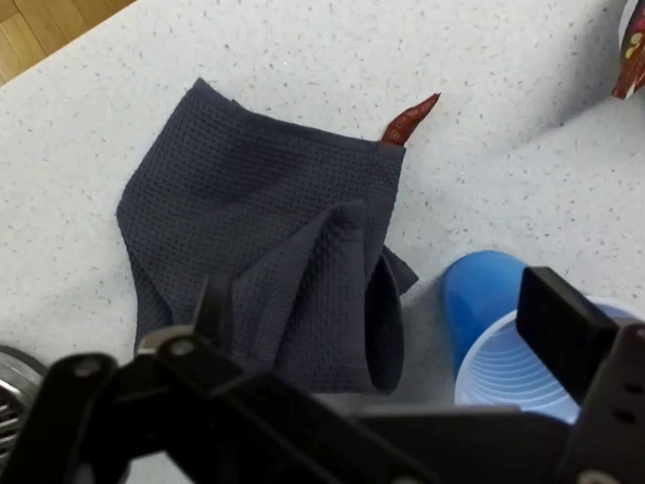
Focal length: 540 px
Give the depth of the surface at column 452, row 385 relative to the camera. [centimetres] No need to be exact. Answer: 38 centimetres.
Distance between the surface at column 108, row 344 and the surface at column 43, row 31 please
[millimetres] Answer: 1013 millimetres.
